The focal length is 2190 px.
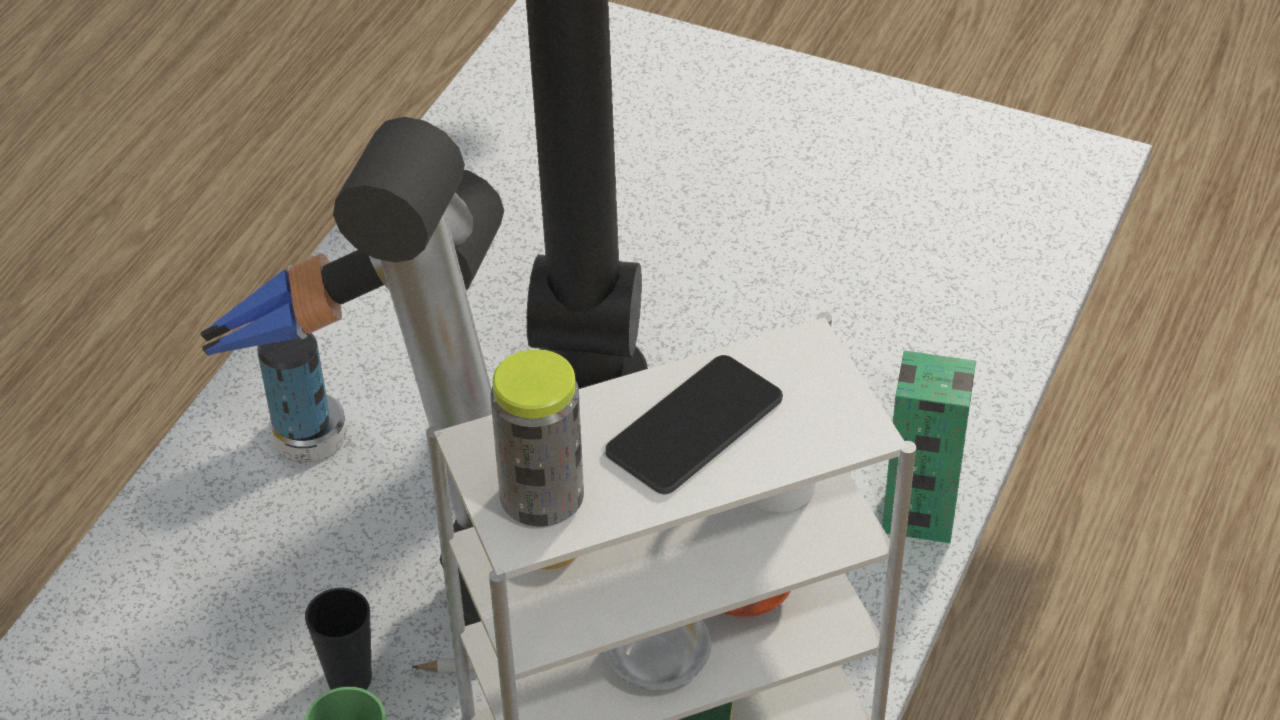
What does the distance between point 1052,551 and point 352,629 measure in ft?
4.45

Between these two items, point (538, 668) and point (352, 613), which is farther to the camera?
point (352, 613)

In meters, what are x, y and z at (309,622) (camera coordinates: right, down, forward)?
(-0.332, 0.264, 2.204)

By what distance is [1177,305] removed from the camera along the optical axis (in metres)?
3.62

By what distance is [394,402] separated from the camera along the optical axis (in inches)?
100.64

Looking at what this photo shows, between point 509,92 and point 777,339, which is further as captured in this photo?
point 509,92

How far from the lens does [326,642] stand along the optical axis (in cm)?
218.6

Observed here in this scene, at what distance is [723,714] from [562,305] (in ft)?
1.63

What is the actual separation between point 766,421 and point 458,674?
0.46 metres

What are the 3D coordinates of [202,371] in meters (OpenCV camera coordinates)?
(-0.709, 0.019, 3.551)

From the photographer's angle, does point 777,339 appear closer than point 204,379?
Yes

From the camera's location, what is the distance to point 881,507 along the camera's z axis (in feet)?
7.99

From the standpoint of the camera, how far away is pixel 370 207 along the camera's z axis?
1909 millimetres

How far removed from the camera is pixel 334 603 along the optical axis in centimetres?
223.5

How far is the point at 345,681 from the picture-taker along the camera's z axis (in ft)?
7.36

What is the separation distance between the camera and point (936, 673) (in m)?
3.12

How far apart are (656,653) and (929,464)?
394 mm
